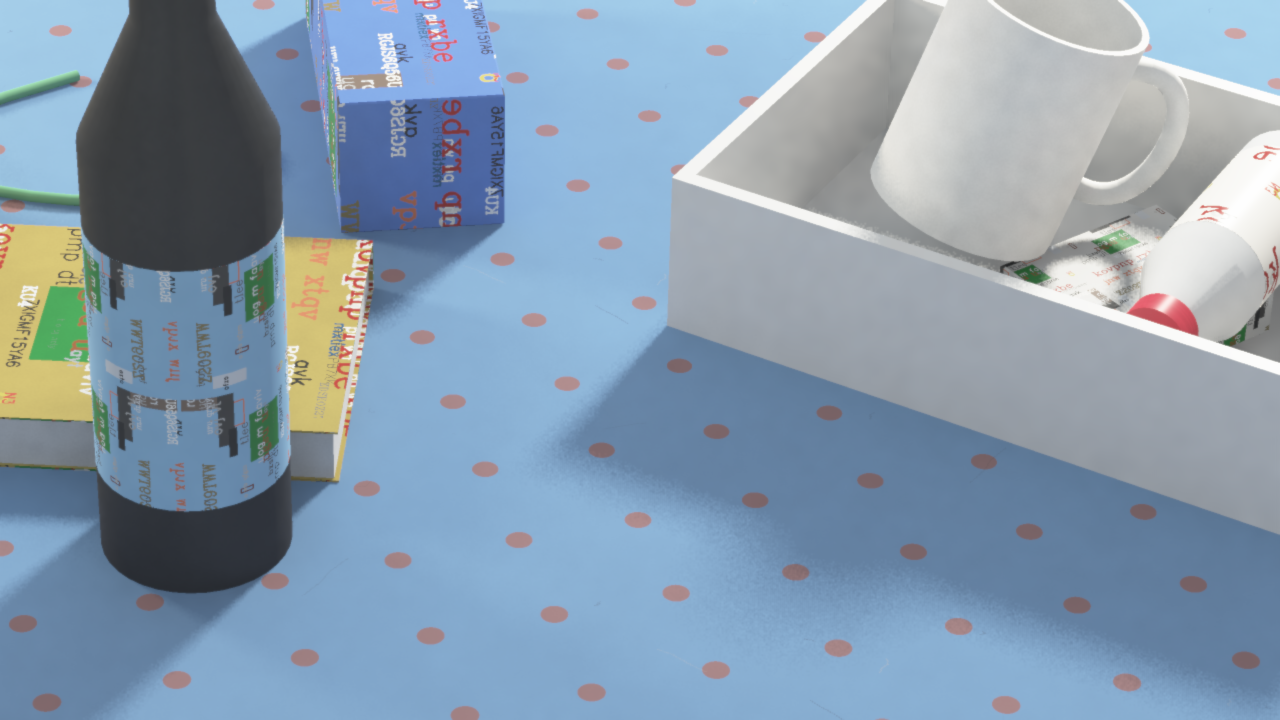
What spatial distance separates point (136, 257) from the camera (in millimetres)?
1488

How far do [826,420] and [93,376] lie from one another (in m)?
0.319

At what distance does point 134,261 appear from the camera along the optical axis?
1489 mm

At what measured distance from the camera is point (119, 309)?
150.6 cm

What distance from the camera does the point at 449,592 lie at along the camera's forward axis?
1578 millimetres

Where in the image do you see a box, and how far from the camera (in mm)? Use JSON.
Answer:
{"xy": [410, 112], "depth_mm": 1759}

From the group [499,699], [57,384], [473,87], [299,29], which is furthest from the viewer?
[299,29]

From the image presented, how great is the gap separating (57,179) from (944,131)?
411 millimetres

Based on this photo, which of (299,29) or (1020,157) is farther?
(299,29)

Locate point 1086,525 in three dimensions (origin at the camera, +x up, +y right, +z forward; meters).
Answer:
(-0.067, 0.180, 1.625)

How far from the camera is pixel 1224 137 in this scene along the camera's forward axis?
1777 mm

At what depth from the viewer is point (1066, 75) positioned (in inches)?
65.73

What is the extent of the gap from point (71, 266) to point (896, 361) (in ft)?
1.159

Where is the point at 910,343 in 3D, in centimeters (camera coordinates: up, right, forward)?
(0.7, 11.2, 167.2)

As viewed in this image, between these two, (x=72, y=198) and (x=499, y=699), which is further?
(x=72, y=198)

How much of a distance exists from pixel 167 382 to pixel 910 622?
303 mm

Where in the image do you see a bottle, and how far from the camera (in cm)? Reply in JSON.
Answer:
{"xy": [1219, 250], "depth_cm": 165.7}

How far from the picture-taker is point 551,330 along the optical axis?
5.677ft

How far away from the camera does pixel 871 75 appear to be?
6.020ft
